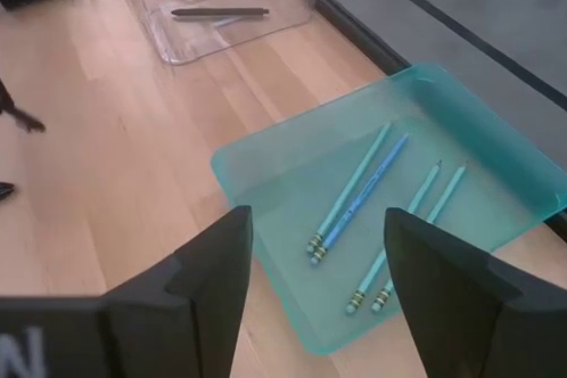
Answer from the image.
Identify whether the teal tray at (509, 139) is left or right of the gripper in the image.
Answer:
right
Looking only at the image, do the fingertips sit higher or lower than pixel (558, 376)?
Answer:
Higher
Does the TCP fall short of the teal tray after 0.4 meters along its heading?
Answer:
Nope
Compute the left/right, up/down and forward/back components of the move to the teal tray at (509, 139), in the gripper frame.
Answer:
0.199 meters to the right / 0.034 meters down / 0.231 meters forward
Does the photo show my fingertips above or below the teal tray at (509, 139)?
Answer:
Below
